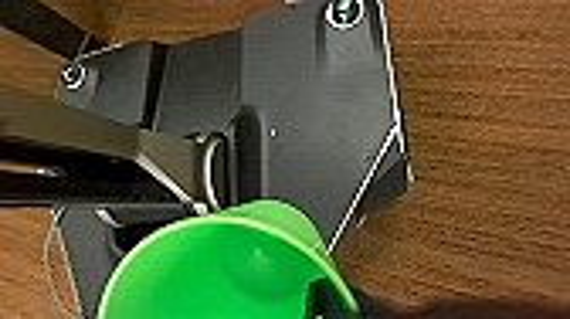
Tell me how far into the scene the spot at pixel [473, 45] sits, measured from the camera. I need it in inches. Number only. -> 26.3
Who is nearer to the camera, the spot at pixel [161, 79] or the spot at pixel [171, 181]? -> spot at pixel [171, 181]
How much is the distance from the spot at pixel [161, 79] to the spot at pixel [473, 45]? I need it in inches. Number only. -> 26.0
Hey, which is nearer the camera, the spot at pixel [347, 222] or the spot at pixel [507, 42]? -> spot at pixel [347, 222]
